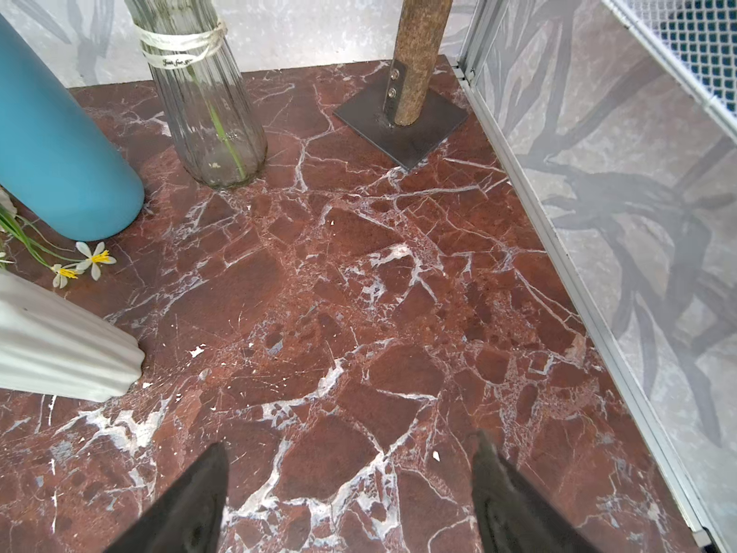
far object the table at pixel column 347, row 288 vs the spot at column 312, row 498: the table at pixel column 347, row 288
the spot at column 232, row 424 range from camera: 10.8 in
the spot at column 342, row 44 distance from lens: 19.7 in
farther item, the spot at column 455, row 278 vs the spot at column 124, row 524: the spot at column 455, row 278
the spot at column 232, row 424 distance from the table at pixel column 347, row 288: 6.5 in
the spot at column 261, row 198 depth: 14.9 in
